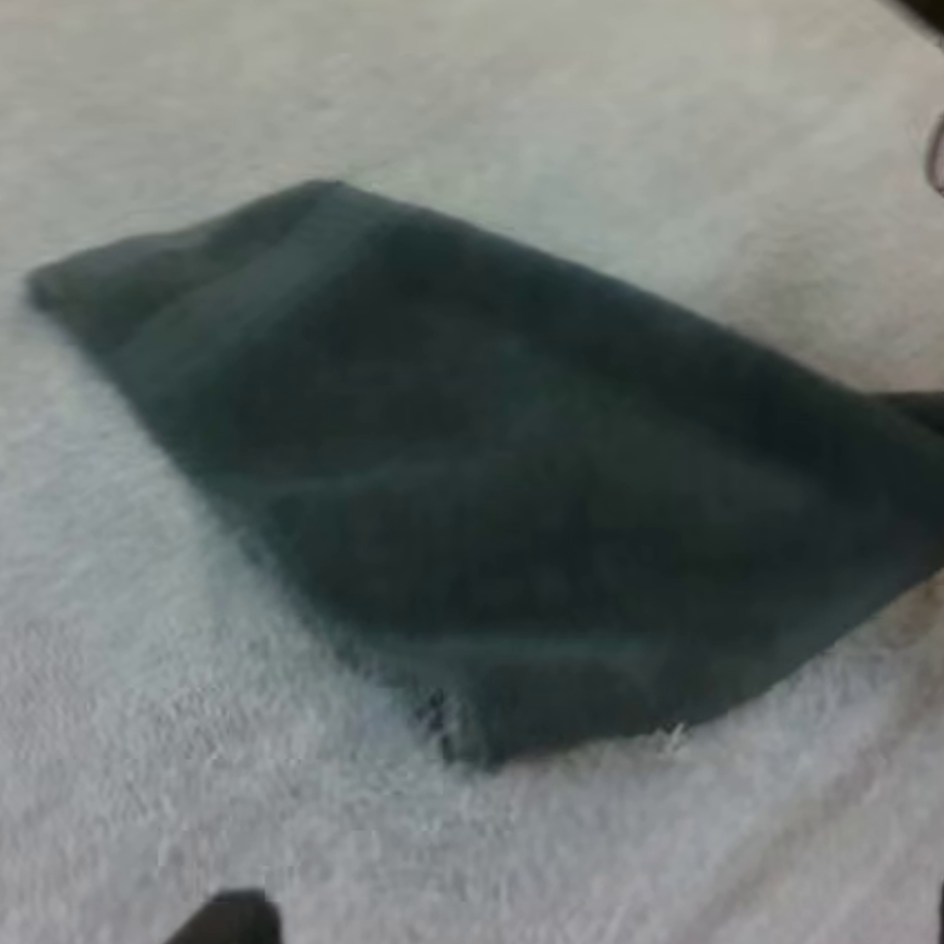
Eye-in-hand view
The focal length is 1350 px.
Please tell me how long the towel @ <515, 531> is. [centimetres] It's about 27.1 centimetres long.
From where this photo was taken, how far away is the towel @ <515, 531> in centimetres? It's roughly 41.5 centimetres from the lens.
